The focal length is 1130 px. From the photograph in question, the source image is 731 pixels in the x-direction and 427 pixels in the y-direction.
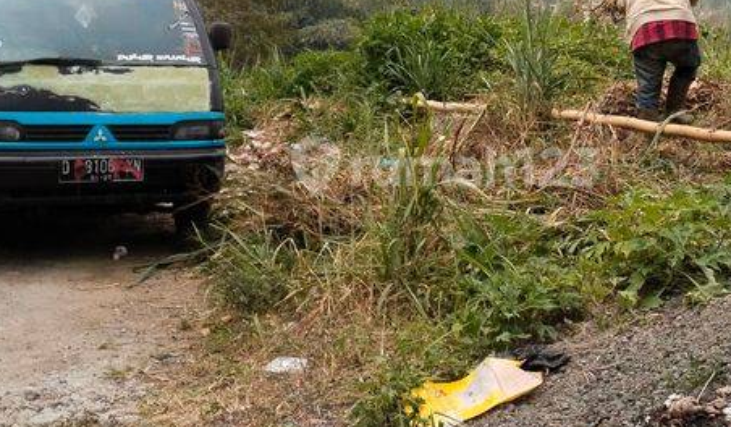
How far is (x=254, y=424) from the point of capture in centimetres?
472

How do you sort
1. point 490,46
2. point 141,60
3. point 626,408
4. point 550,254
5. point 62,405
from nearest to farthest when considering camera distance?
1. point 626,408
2. point 62,405
3. point 550,254
4. point 141,60
5. point 490,46

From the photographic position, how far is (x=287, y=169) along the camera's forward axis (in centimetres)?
719

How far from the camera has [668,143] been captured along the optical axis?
23.7 feet

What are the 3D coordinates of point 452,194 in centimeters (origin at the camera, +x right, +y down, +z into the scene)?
(48, -10, 621)

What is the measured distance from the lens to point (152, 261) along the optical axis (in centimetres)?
752

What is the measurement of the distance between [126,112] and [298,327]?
2.10 m

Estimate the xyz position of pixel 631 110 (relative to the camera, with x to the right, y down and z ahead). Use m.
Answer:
(1.94, -0.75, 8.15)

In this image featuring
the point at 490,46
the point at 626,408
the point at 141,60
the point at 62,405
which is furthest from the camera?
the point at 490,46

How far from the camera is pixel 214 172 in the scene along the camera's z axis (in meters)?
7.31

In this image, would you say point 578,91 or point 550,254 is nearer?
point 550,254

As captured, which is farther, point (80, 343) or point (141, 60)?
point (141, 60)

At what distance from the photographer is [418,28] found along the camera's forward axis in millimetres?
10228

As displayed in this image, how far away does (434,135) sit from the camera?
7347 mm

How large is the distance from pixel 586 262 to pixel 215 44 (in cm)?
364

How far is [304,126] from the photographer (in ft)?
31.7

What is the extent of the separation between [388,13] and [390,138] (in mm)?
3280

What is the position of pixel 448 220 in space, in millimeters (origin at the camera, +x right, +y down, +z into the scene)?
(441, 39, 5994)

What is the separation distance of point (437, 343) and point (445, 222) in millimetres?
1021

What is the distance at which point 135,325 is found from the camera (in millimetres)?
6197

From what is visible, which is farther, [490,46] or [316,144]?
[490,46]

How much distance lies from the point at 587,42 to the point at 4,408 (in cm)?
632

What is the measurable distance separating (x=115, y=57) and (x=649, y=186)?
3.52 m
